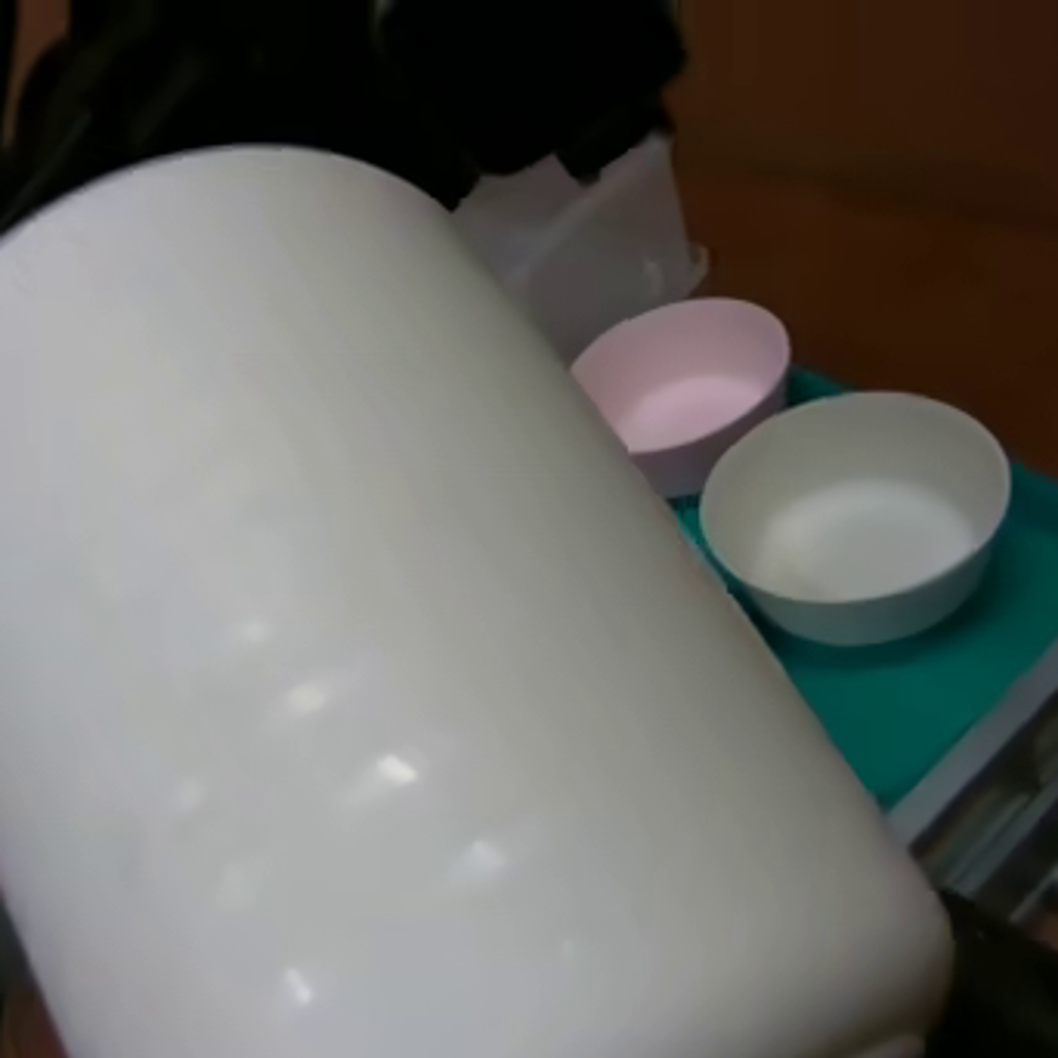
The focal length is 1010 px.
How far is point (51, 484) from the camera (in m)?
0.085
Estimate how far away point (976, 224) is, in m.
0.573
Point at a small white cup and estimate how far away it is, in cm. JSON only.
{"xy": [852, 508], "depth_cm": 43.6}
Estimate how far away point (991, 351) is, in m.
0.502
